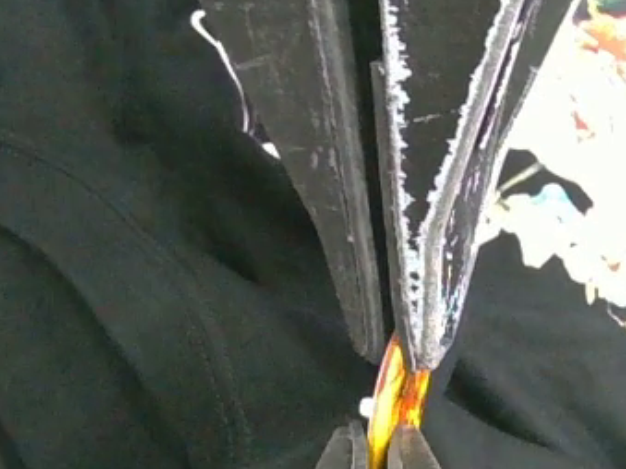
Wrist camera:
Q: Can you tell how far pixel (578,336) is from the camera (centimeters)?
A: It's roughly 27.0 centimeters from the lens.
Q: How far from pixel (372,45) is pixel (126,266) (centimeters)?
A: It's about 11.6 centimeters.
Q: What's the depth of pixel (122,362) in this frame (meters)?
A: Maybe 0.235 meters.
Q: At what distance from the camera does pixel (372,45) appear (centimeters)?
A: 12.7 centimeters or so.
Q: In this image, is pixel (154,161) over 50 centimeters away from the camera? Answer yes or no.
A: No
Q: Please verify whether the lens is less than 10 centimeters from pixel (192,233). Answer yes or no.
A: No
